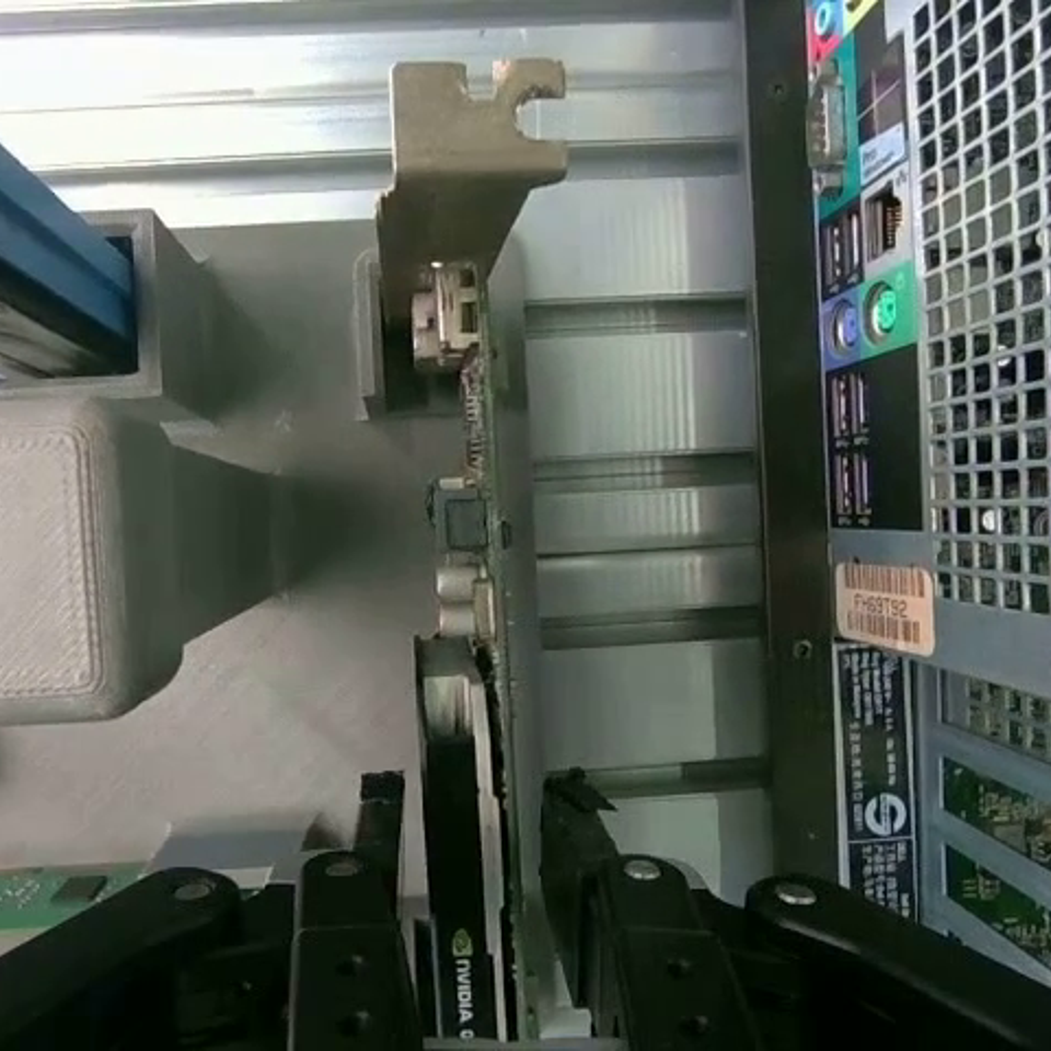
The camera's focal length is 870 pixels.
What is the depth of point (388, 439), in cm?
21.7
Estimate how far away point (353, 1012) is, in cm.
7.4
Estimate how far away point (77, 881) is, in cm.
20.5
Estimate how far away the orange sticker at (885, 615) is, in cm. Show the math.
True span ≈ 1.7 cm
Endpoints: (885, 566), (885, 647)
Span in the image = 647 − 566 = 81 px
Depth = focal length × true span / span in the image = 870 × 1.7 / 81 = 18.3 cm
